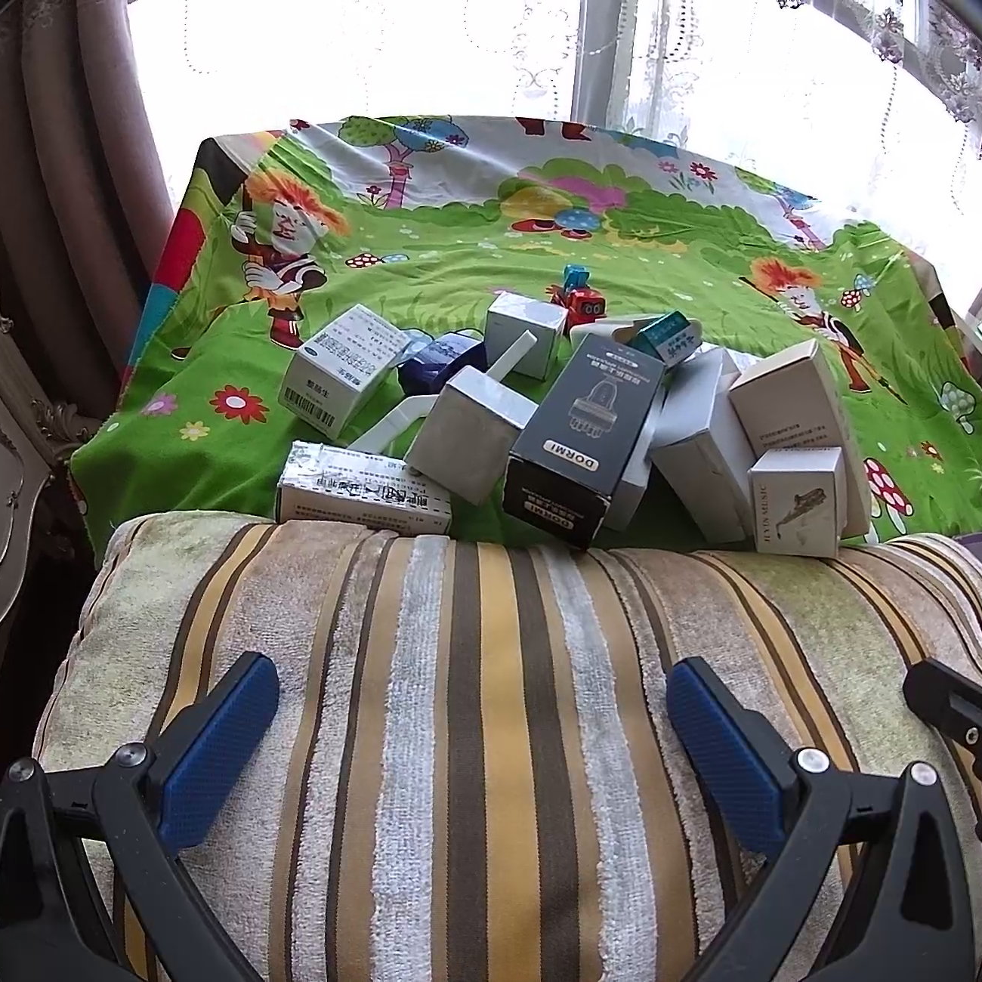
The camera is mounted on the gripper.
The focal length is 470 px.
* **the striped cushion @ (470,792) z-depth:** 3.4 in.
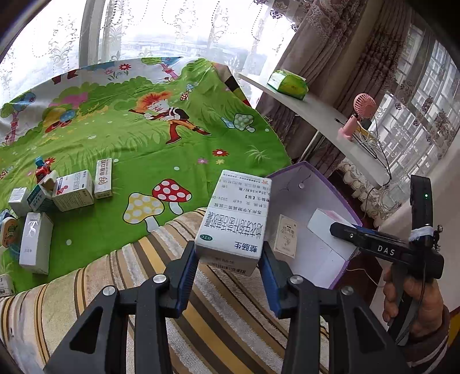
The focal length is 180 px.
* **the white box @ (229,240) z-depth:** 4.0 in.
